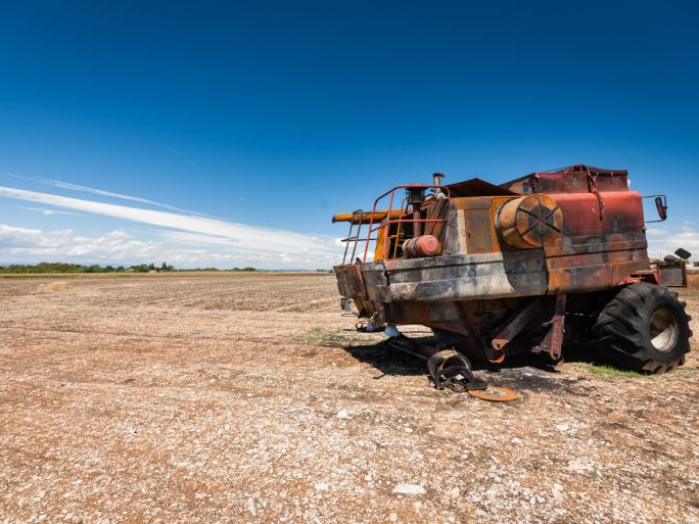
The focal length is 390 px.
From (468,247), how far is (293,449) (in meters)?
3.73

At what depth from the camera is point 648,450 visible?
12.1ft

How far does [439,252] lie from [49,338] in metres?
10.2

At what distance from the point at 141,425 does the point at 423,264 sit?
4075mm

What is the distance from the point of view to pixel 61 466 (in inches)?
135

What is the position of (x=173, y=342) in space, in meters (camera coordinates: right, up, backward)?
(-4.38, -2.01, -9.51)

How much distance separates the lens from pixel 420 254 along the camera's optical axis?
563 cm

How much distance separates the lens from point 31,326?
11817 mm

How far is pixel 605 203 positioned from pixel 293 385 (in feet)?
19.0

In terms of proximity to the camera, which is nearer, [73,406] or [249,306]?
[73,406]

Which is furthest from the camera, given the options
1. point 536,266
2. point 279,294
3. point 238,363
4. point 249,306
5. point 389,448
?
point 279,294

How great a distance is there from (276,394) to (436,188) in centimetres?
393

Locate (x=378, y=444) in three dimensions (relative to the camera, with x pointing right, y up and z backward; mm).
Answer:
(282, -1794, -3814)

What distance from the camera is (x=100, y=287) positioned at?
1306 inches

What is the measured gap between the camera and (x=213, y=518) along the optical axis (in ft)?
8.94

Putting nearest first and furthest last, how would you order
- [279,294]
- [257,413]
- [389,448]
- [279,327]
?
[389,448], [257,413], [279,327], [279,294]

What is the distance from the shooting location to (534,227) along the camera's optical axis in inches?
221

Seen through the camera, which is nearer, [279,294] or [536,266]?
[536,266]

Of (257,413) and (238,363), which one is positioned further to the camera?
(238,363)

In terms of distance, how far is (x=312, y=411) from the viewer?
4734mm

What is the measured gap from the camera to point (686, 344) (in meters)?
6.38

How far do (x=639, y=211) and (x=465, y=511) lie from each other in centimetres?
627

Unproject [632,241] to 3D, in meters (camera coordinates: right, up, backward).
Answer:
(4.72, 0.34, -6.64)
